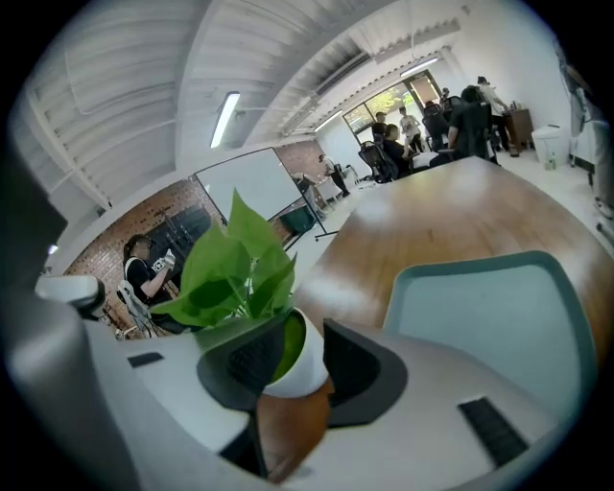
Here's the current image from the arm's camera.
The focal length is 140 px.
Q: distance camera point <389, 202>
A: Maybe 0.46 metres.
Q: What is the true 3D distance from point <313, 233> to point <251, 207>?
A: About 1.77 metres.
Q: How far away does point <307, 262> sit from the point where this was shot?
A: That's 2.25 metres.
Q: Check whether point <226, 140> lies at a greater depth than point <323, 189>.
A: no
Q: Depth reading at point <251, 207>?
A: 1.63 metres or so.
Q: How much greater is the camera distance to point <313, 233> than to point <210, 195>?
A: Around 1.87 metres deeper.
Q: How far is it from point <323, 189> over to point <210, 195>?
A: ~3.83 metres
